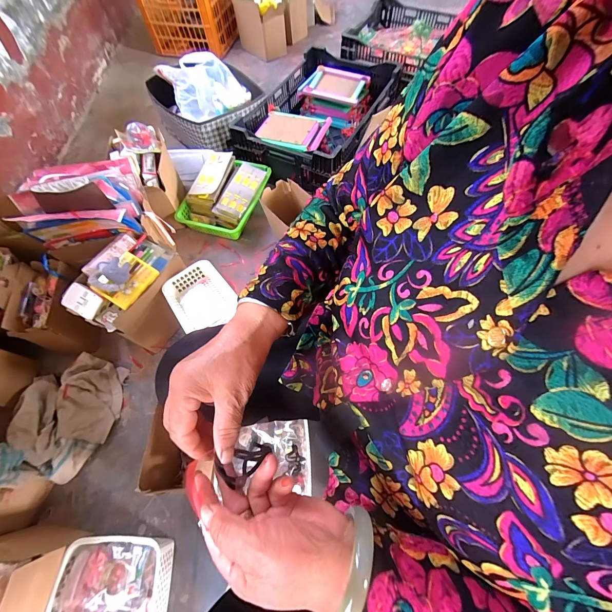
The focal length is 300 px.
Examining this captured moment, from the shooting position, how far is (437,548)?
0.228 meters

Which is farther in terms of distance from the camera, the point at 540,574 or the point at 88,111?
the point at 88,111

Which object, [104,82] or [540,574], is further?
[104,82]

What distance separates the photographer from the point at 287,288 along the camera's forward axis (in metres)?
0.285

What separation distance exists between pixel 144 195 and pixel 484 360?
0.983 metres

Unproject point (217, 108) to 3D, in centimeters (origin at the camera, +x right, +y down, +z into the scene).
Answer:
(-35.2, -78.4, 117.5)

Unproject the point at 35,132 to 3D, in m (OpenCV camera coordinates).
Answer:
(-1.112, -0.715, 1.218)

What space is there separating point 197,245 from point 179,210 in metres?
0.126

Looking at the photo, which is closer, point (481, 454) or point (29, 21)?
point (481, 454)

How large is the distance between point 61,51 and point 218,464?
2.116m

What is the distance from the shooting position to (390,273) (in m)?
0.227

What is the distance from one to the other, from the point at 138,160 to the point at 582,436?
1113 mm

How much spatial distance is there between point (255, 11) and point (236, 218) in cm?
130.0

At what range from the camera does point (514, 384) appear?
0.510 feet

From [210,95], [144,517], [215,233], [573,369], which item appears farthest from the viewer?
[210,95]

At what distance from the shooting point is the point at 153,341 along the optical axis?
2.639 ft

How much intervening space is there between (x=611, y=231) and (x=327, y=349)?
0.939ft

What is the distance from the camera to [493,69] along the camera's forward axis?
0.531 feet

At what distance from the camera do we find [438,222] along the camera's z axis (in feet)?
0.637

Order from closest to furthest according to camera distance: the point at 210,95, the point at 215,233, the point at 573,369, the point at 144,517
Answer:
1. the point at 573,369
2. the point at 144,517
3. the point at 215,233
4. the point at 210,95

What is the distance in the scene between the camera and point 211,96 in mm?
1169

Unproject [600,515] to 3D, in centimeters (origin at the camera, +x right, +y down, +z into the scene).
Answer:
(13.4, 9.5, 13.5)

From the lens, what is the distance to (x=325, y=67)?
1217 mm
